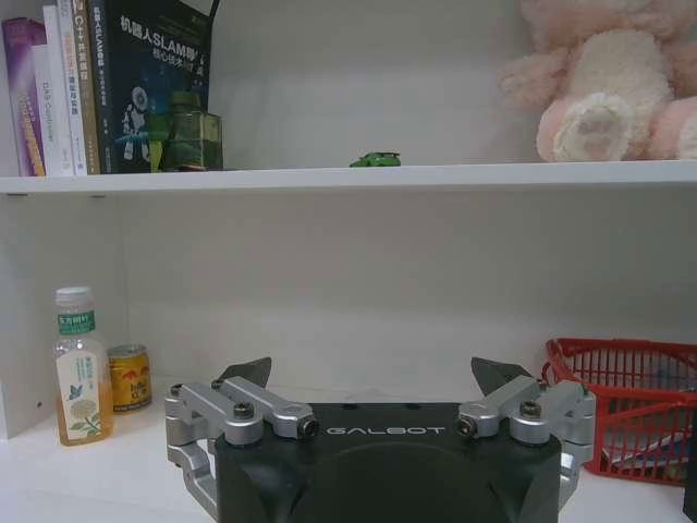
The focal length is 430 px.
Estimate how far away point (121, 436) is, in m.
0.579
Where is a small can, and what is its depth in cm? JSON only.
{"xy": [130, 377], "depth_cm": 63.1}
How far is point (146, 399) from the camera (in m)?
0.659
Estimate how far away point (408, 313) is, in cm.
67.3
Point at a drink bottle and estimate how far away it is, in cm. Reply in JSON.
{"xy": [81, 365], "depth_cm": 54.4}
